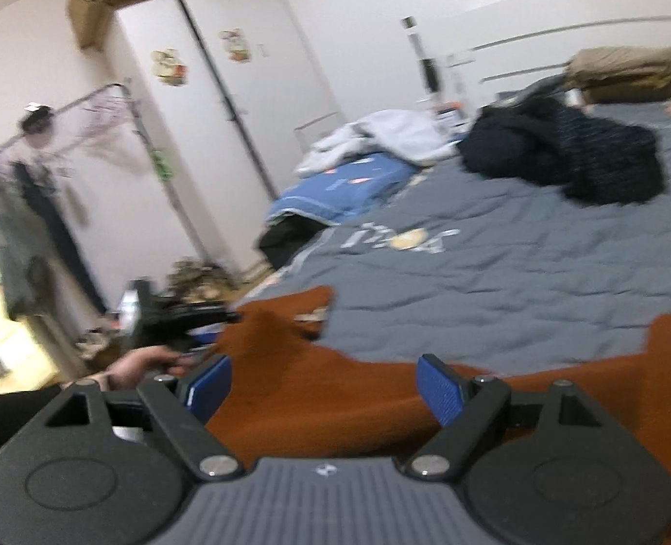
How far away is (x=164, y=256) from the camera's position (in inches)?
83.69

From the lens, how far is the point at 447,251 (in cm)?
52.8

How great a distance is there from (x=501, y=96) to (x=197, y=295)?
75.53 inches

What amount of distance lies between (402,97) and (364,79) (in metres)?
0.286

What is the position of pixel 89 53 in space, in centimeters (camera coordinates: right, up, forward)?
(-156.1, 141.7, 160.9)

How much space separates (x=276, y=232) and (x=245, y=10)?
67.12 inches

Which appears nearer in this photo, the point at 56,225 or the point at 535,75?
the point at 535,75

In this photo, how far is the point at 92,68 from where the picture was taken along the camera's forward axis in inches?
64.92

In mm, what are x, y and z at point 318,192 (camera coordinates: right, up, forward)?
(-48, 221, 991)

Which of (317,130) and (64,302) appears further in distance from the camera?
(317,130)

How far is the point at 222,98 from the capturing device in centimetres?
179.3

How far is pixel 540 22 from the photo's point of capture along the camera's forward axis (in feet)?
3.622

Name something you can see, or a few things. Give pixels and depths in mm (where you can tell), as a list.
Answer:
- wardrobe (213, 94): 1753 mm
- garment (596, 371)
- clothes rack (38, 167): 1325 mm

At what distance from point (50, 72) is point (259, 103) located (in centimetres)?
142.3

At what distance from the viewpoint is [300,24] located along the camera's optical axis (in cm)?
203.5

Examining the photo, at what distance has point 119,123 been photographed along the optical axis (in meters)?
1.757

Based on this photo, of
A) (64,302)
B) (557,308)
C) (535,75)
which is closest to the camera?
(557,308)

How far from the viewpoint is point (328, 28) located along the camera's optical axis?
1935 mm
